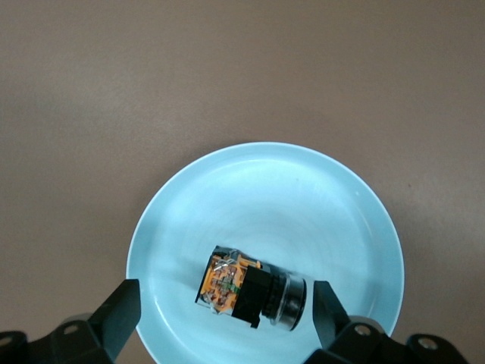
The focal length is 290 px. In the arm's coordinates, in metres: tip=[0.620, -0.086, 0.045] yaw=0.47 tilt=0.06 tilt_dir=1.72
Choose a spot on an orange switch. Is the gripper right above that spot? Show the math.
Orange switch: at (250, 290)
Going straight down, the gripper lands at: (228, 282)
Offset right in the picture ≈ 0.013 m
Offset up in the picture ≈ -0.005 m
Picture right, in the arm's axes = (cos(yaw), sin(yaw)) = (cos(0.47), sin(0.47)) = (0.892, 0.453)
Picture up, in the arm's axes = (-sin(yaw), cos(yaw)) = (-0.453, 0.892)
Move = offset right × picture right + offset up × picture up = 0.013 × (0.892, 0.453) + (-0.005) × (-0.453, 0.892) = (0.014, 0.001) m
New position = tip + move = (0.620, -0.086) + (0.014, 0.001) = (0.634, -0.085) m
Distance to move = √(0.014² + 0.001²) = 0.014 m
Lined up (within 0.02 m)? 0.014 < 0.02, so yes
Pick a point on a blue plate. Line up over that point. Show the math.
Blue plate: at (266, 189)
Going straight down, the gripper lands at: (228, 282)
Offset right in the picture ≈ 0.027 m
Offset up in the picture ≈ 0.057 m
Picture right, in the arm's axes = (cos(yaw), sin(yaw)) = (cos(0.47), sin(0.47)) = (0.892, 0.453)
Picture up, in the arm's axes = (-sin(yaw), cos(yaw)) = (-0.453, 0.892)
Move = offset right × picture right + offset up × picture up = 0.027 × (0.892, 0.453) + 0.057 × (-0.453, 0.892) = (-0.002, 0.063) m
New position = tip + move = (0.620, -0.086) + (-0.002, 0.063) = (0.618, -0.023) m
Distance to move = √((-0.002)² + 0.063²) = 0.063 m
Lined up before moving (within 0.02 m)? 0.063 ≥ 0.02, so no
